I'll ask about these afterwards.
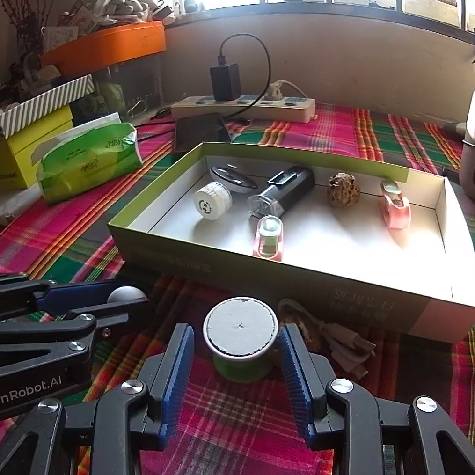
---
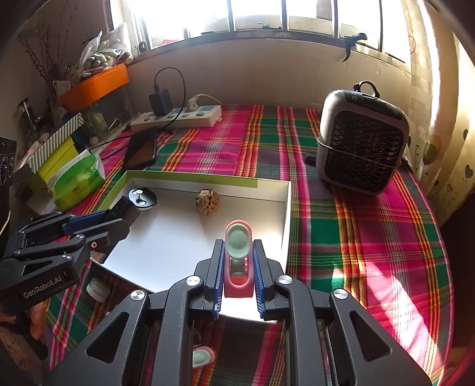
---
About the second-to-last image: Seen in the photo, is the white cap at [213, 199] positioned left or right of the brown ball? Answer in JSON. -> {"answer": "left"}
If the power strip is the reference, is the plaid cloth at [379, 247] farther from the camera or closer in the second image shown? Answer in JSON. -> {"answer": "closer"}
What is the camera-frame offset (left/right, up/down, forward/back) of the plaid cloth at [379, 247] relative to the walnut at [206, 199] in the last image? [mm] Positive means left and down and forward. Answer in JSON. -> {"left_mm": -208, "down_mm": 59, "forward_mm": -38}
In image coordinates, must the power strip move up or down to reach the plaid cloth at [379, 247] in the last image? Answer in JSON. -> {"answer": "down"}
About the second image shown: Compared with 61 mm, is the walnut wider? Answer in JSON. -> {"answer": false}
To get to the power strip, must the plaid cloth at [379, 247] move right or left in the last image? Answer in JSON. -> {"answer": "left"}
